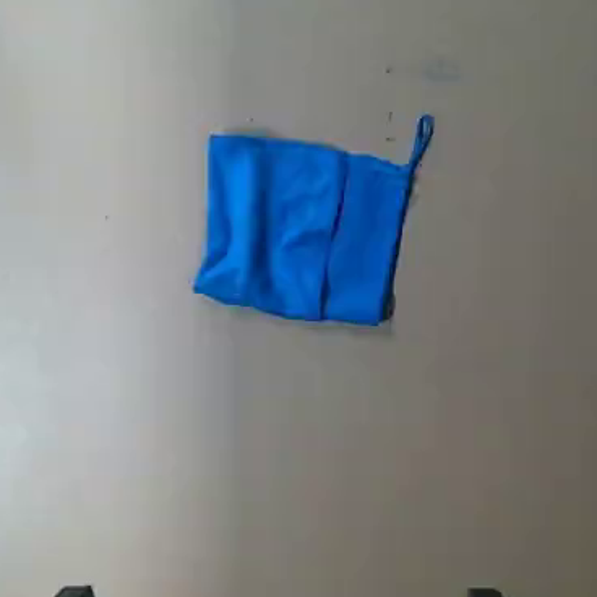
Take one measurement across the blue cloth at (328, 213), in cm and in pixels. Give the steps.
True span ≈ 17.1 cm
Endpoints: (208, 201), (403, 221)
Span in the image = √((403 − 208)² + (221 − 201)²) = 196 px
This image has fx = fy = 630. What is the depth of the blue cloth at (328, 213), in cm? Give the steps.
Distance = focal length × true span ÷ span in the image = 630 × 17.1 ÷ 196 = 55.0 cm
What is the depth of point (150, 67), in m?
0.537
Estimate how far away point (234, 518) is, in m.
0.608
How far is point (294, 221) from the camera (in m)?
0.550
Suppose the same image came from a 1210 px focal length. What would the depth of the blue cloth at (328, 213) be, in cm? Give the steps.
Distance = focal length × true span ÷ span in the image = 1210 × 17.1 ÷ 196 = 105.6 cm
